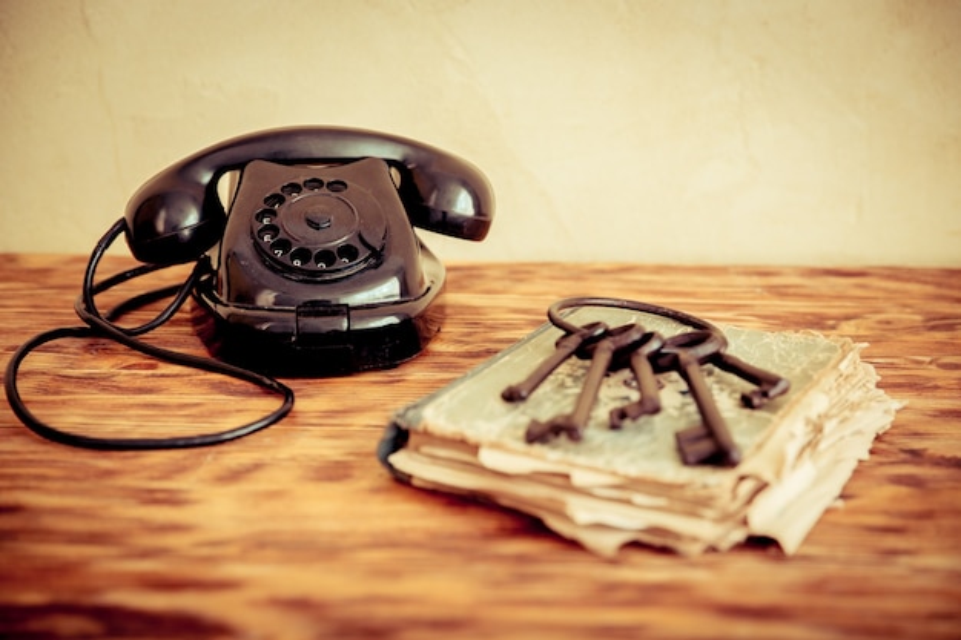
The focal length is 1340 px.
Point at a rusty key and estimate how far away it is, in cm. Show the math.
Position in the image: (700, 392)
Opposite edges: (688, 332), (711, 459)
Size in the image = √((711 − 688)² + (459 − 332)²) = 129 px
Actual size ≈ 6.4 cm
Depth = focal length × actual size ÷ size in the image = 1340 × 6.4 ÷ 129 = 66.5 cm
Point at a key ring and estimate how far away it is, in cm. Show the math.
Position in the image: (631, 307)
Opposite edges: (551, 306), (723, 333)
Size in the image = √((723 − 551)² + (333 − 306)²) = 174 px
Actual size ≈ 10.3 cm
Depth = focal length × actual size ÷ size in the image = 1340 × 10.3 ÷ 174 = 79.3 cm
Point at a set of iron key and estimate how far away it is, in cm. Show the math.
Position in the image: (643, 372)
Opposite edges: (508, 387), (782, 393)
Size in the image = √((782 − 508)² + (393 − 387)²) = 274 px
Actual size ≈ 14.6 cm
Depth = focal length × actual size ÷ size in the image = 1340 × 14.6 ÷ 274 = 71.4 cm
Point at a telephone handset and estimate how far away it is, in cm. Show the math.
Position in the image: (313, 244)
Opposite edges: (129, 244), (482, 238)
Size in the image = √((482 − 129)² + (244 − 238)²) = 353 px
Actual size ≈ 22.6 cm
Depth = focal length × actual size ÷ size in the image = 1340 × 22.6 ÷ 353 = 85.8 cm
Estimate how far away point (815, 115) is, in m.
1.064
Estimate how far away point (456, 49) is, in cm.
105.7
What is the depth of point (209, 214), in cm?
88.1
